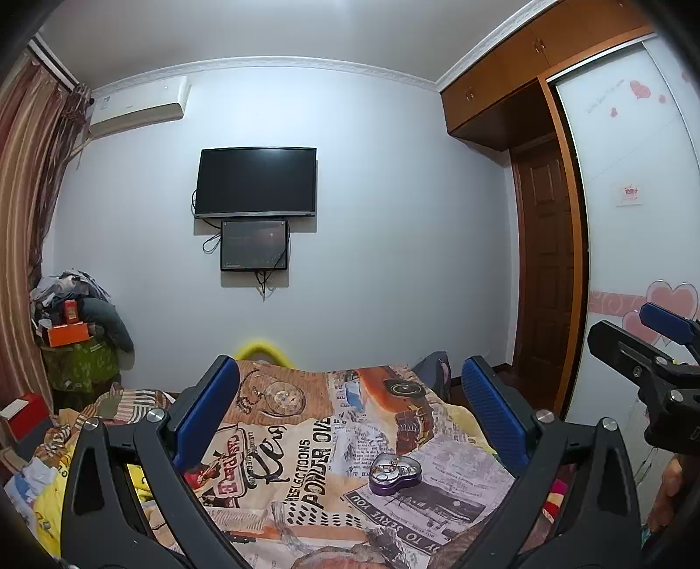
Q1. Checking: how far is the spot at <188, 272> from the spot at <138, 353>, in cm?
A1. 66.9 cm

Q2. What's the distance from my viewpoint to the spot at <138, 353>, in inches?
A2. 50.7 in

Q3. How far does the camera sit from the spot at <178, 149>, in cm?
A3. 131.2 cm

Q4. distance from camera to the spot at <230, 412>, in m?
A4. 0.641 m

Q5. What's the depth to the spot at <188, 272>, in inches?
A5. 54.6 in

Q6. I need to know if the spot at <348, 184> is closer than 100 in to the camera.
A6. yes

